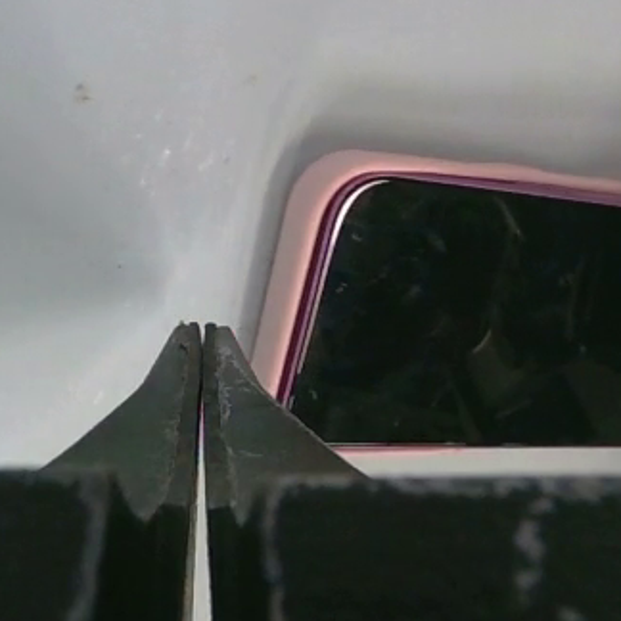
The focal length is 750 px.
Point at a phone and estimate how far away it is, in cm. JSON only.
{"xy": [455, 301], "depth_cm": 17.3}
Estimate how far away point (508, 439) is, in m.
0.194
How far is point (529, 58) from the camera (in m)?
0.181
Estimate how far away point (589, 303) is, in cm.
18.7
